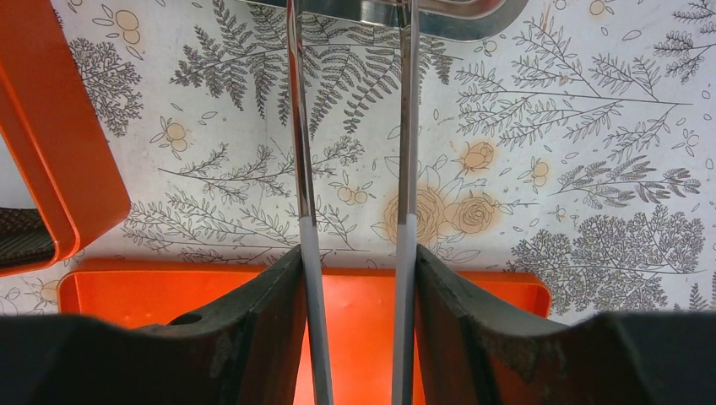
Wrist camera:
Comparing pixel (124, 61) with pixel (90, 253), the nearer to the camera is pixel (124, 61).
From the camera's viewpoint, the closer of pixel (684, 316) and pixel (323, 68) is pixel (684, 316).
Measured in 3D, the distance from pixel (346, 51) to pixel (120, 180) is 15.3cm.
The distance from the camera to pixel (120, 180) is 21.5cm.
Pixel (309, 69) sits 20.6cm from the camera.
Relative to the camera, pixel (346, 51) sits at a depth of 20.4cm.
